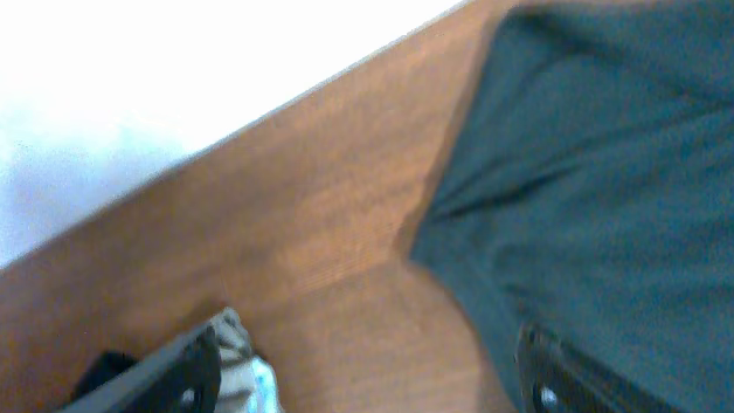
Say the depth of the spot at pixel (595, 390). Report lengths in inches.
Approximately 2.5 inches.
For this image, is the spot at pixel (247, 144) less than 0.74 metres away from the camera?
yes
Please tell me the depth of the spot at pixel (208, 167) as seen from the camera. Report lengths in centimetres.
32.3 centimetres from the camera.
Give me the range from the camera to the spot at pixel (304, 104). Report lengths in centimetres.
Around 29.9 centimetres.
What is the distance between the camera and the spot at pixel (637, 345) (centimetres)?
About 19.9 centimetres from the camera.
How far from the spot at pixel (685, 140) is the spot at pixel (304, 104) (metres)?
Estimated: 0.248 metres.
